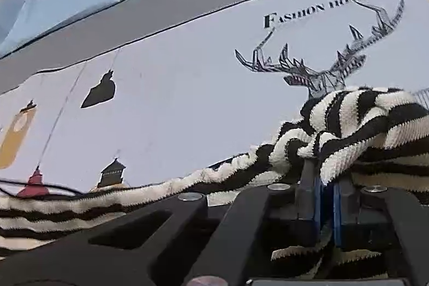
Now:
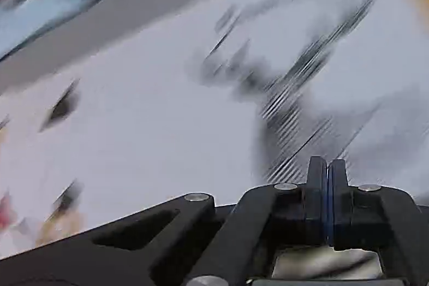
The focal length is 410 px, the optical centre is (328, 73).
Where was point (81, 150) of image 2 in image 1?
[124, 127]
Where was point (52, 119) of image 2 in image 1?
[89, 99]
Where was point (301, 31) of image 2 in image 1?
[339, 33]
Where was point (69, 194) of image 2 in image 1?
[112, 165]
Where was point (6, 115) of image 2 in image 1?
[36, 95]
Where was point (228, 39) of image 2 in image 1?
[271, 36]
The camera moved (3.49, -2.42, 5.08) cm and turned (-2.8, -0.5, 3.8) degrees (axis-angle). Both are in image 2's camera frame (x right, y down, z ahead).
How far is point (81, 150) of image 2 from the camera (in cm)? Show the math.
Match in image 1: (124, 127)
Lens distortion: too large to triangulate
Depth by eye ≈ 34.6 cm
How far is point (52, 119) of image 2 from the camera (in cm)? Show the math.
Match in image 1: (89, 99)
Lens distortion: too large to triangulate
Depth by eye ≈ 40.8 cm
